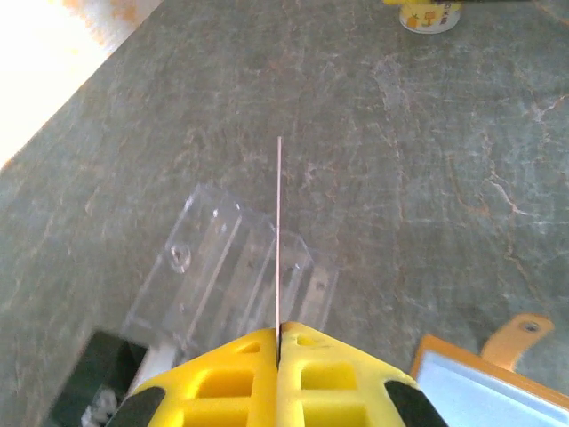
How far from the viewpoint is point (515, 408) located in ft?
0.754

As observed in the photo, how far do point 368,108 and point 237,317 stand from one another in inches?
10.44

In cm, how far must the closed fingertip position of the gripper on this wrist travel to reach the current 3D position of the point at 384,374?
3.4

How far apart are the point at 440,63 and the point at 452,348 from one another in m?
0.327

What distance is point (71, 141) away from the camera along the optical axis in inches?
17.42

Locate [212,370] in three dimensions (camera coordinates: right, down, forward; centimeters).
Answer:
(-1.4, 3.2, 7.1)

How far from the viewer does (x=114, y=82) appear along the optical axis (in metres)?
0.492

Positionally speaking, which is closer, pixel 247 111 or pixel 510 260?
pixel 510 260

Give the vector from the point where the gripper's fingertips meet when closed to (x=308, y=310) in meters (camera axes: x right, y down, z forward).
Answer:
(0.022, 0.045, 0.198)

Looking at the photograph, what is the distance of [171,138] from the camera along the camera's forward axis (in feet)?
1.371

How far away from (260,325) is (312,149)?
191 mm

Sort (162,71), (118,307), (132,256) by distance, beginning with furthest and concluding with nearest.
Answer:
1. (162,71)
2. (132,256)
3. (118,307)

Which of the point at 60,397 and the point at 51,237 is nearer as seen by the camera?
the point at 60,397

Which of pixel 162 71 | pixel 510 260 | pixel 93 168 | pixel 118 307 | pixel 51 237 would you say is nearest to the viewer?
pixel 510 260

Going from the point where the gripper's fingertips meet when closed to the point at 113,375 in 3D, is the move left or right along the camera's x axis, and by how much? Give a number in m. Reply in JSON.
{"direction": "left", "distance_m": 0.095}

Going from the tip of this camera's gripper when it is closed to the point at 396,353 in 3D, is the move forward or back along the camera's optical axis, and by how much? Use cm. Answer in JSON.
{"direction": "forward", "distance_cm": 17.1}

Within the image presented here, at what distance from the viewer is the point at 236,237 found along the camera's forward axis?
0.336 meters

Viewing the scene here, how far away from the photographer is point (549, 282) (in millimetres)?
273

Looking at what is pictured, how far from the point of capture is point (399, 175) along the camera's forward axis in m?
0.344

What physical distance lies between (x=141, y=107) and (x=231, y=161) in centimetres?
16.7

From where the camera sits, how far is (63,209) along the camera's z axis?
38.7cm

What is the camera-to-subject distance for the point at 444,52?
0.422 meters

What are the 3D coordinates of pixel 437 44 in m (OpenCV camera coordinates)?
(0.197, -0.212, 0.432)

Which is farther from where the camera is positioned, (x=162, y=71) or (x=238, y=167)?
(x=162, y=71)

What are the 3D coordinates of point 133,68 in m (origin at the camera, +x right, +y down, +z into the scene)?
(-0.212, -0.212, 0.503)

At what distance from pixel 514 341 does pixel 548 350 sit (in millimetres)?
29

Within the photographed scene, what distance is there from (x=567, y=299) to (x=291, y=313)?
0.213 meters
